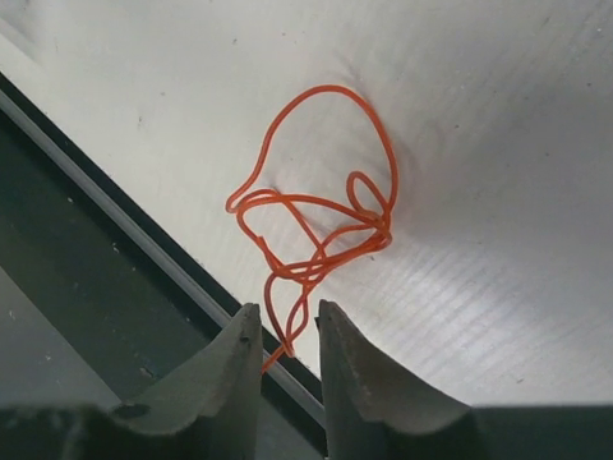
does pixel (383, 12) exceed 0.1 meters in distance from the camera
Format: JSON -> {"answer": true}
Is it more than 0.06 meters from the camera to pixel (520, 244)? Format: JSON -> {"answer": true}
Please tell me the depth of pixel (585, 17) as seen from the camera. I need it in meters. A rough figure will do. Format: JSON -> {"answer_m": 0.11}
